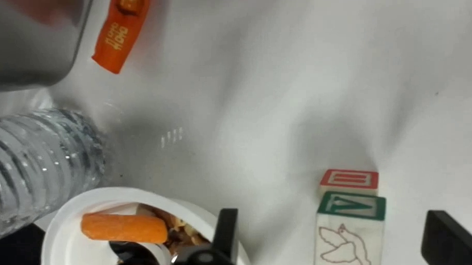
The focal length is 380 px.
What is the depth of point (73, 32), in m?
0.230
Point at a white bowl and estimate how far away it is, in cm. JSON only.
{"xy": [78, 259], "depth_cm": 25.6}
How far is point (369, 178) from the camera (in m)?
0.203
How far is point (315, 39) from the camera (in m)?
0.201
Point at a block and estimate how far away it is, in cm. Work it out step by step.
Pixel: (351, 212)
Edge pixels: (314, 231), (382, 238)
Span in the image = sqrt((382 - 314)**2 + (238 - 231)**2) = 68 px
Real span ~ 2.9 cm
Distance from the camera = focal length * real span / span in the image = 380 * 2.9 / 68 = 16.2 cm
